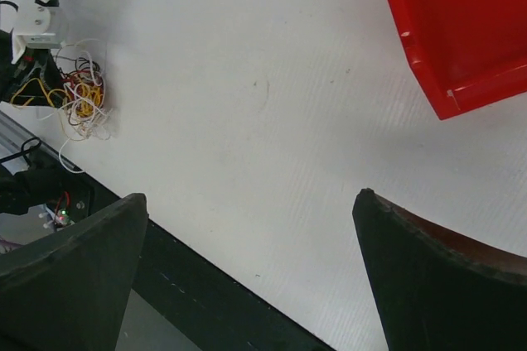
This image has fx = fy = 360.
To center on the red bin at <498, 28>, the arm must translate right.
